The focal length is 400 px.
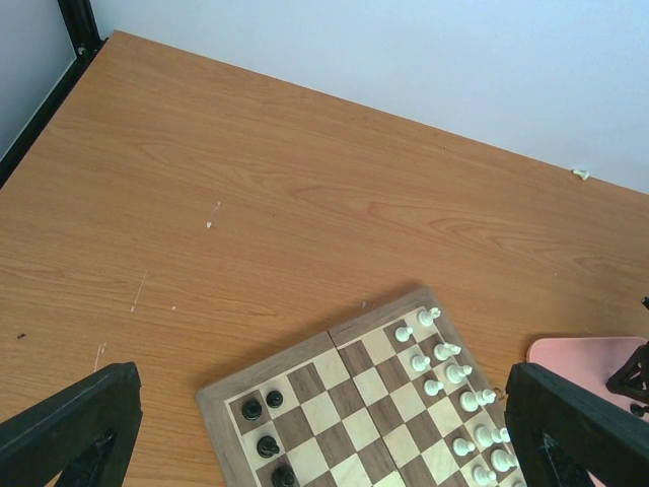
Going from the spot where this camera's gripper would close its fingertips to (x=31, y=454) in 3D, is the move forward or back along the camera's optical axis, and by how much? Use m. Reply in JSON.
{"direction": "back", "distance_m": 0.034}

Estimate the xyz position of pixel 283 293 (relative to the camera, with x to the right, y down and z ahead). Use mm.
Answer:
(-42, 55, 451)

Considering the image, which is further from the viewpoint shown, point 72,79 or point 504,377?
point 72,79

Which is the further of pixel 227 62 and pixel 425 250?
pixel 227 62

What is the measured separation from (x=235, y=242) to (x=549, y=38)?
47.4 cm

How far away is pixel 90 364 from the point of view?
1.205ft

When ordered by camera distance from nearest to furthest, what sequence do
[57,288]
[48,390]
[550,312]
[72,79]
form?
[48,390] < [57,288] < [550,312] < [72,79]

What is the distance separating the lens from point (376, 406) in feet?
1.286

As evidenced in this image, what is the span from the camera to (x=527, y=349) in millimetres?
497

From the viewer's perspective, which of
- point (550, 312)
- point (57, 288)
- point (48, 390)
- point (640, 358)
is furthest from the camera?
point (550, 312)

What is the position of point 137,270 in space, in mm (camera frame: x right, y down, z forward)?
(-195, 26, 420)

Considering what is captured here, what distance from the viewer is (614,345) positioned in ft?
1.746

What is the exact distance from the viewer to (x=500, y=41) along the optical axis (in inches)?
20.31

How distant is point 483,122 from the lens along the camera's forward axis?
0.634 m

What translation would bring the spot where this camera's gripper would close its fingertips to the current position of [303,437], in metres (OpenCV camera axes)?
(-0.016, 0.142, 0.266)

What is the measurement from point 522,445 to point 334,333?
0.335 metres

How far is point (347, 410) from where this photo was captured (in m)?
0.383

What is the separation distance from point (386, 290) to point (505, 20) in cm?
37.0

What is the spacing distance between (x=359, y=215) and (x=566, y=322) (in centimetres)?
31.7

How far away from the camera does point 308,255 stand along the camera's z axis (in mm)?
482

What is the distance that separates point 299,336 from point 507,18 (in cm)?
46.4

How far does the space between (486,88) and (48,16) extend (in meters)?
0.610

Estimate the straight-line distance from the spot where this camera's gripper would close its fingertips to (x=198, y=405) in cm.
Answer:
30.1

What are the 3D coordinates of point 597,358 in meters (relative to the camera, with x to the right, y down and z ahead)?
(0.364, 0.149, 0.516)

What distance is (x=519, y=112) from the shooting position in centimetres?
60.7

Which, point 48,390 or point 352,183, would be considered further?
point 352,183

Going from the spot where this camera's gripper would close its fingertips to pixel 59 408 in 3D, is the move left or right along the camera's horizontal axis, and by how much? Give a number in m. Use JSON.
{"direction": "left", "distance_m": 0.046}
